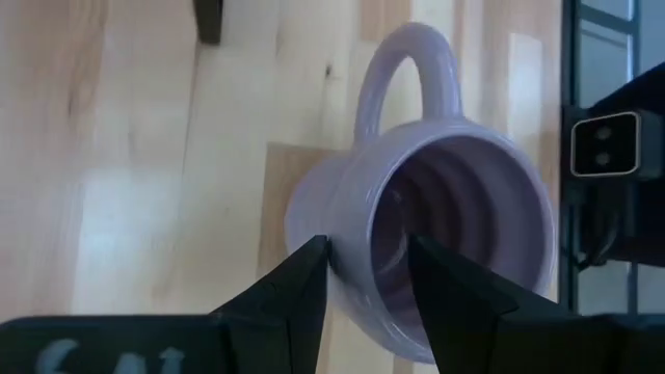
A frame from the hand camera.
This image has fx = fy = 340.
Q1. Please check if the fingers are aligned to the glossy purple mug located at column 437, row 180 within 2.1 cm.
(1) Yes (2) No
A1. 2

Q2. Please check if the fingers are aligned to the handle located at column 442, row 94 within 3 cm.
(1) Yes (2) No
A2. 2

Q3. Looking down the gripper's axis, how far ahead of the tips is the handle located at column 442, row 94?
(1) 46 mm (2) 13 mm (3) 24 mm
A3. 3

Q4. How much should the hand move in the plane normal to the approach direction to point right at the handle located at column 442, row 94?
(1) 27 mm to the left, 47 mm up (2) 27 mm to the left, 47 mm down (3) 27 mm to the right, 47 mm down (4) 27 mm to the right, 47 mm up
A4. 4

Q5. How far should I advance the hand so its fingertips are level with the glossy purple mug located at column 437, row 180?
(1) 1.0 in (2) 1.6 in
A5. 2

